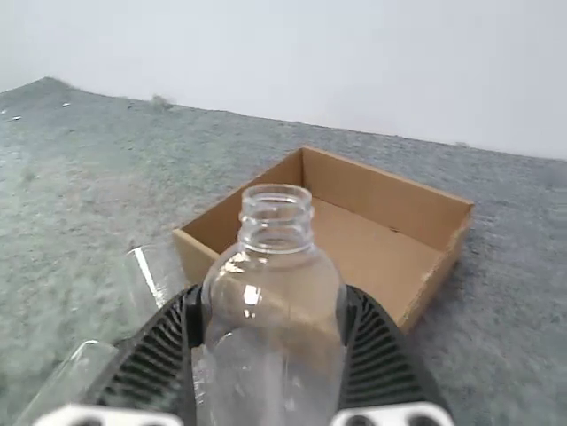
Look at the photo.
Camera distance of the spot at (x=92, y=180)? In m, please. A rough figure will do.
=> Roughly 0.46 m
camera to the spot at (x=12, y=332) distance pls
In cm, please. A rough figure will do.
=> Roughly 28 cm
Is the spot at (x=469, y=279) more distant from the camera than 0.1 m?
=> Yep
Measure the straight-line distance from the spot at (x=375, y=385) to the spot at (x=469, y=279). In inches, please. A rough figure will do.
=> Roughly 9 in
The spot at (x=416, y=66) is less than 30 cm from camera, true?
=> Nope
